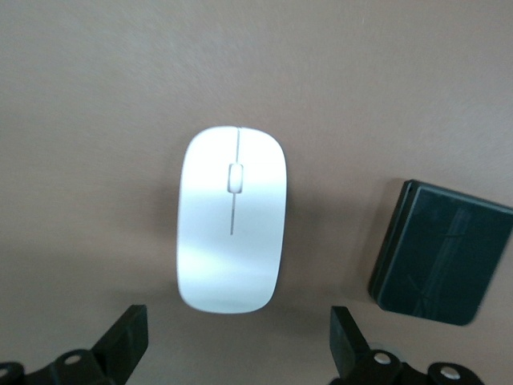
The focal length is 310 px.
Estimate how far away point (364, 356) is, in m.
0.108
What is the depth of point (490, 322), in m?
0.223
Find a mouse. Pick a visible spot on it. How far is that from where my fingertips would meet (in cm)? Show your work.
Where the fingertips would meet: at (239, 313), depth ≈ 16.4 cm
Mouse: at (232, 196), depth ≈ 16.6 cm
Ahead = object depth − fingertip depth = 16.6 − 16.4 = 0.2 cm
Right of the fingertips ≈ -0.4 cm
Down from the fingertips ≈ -6.2 cm
Straight-line distance = √(ahead² + right² + down²) = √(0.2² + (-0.4)² + (-6.2)²) = 6.2 cm
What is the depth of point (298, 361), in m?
0.217
